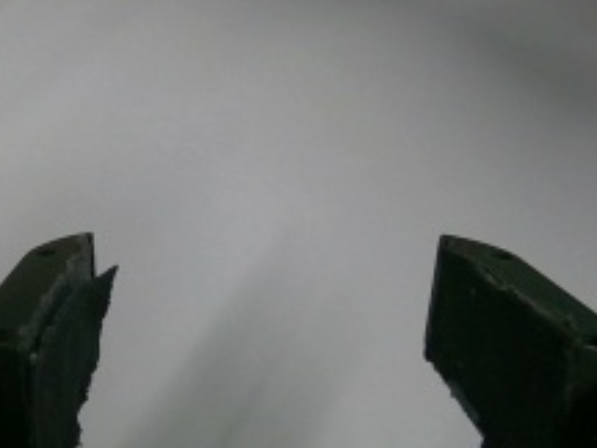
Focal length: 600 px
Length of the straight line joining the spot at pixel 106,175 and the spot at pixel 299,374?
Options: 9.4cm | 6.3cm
9.4cm
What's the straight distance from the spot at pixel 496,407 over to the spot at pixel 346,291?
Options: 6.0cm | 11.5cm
11.5cm
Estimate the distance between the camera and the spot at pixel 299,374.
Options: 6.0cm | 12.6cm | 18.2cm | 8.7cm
18.2cm
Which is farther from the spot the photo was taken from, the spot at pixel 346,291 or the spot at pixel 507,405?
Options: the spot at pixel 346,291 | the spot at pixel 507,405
the spot at pixel 346,291
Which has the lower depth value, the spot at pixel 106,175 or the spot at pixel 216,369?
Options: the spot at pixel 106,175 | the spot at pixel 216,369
the spot at pixel 216,369
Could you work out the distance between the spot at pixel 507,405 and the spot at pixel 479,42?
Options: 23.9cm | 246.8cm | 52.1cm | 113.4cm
23.9cm
